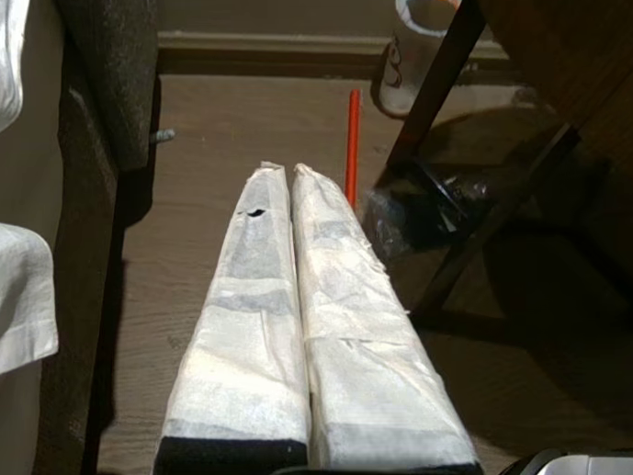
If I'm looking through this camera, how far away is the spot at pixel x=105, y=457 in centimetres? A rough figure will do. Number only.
67
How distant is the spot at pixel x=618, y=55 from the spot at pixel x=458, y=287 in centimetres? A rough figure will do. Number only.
50
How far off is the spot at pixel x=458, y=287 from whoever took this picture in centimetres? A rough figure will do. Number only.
79
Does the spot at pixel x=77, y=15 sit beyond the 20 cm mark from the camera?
yes
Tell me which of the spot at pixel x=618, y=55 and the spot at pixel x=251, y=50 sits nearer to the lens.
spot at pixel x=618, y=55
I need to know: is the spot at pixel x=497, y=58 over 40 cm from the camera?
yes
